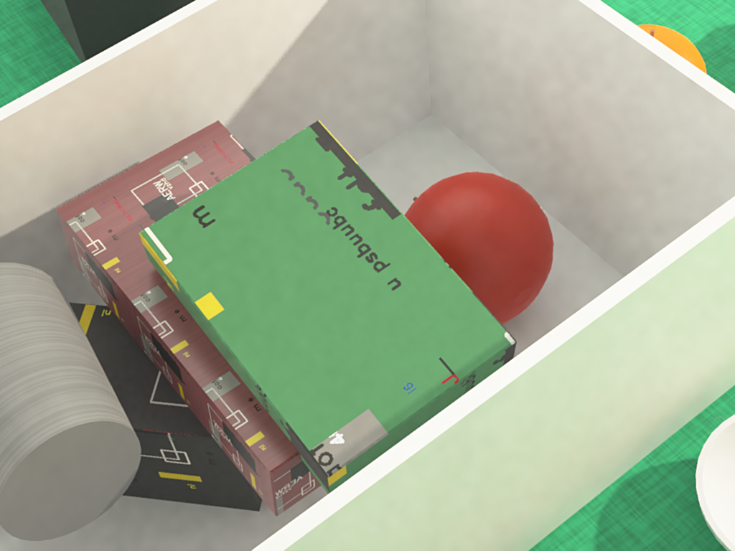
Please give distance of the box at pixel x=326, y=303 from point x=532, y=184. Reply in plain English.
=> From the box at pixel x=326, y=303 to point x=532, y=184 it is 233 mm.
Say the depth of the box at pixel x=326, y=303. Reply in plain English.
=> From the lens, the box at pixel x=326, y=303 is about 520 mm away.
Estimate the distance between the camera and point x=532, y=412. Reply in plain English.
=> The depth at point x=532, y=412 is 489 mm.
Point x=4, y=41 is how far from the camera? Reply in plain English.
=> The distance from the camera to point x=4, y=41 is 847 mm.
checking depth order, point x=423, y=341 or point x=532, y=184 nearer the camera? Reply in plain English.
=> In the comparison between point x=423, y=341 and point x=532, y=184, the closer to the camera is point x=423, y=341.
